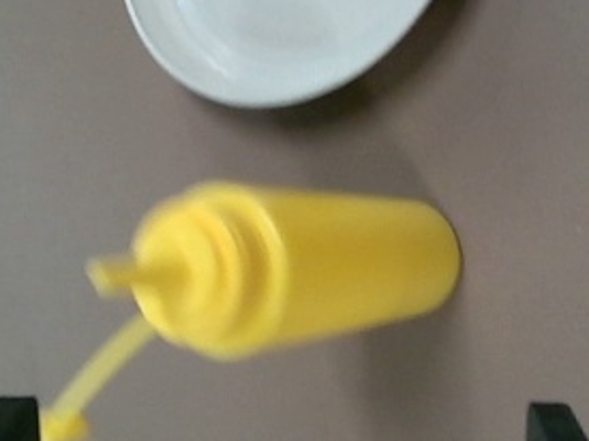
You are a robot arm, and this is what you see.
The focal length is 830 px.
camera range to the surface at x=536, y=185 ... 0.33 m.
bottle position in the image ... x=298, y=270
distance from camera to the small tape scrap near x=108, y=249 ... Not in the image.
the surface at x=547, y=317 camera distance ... 0.32 m.
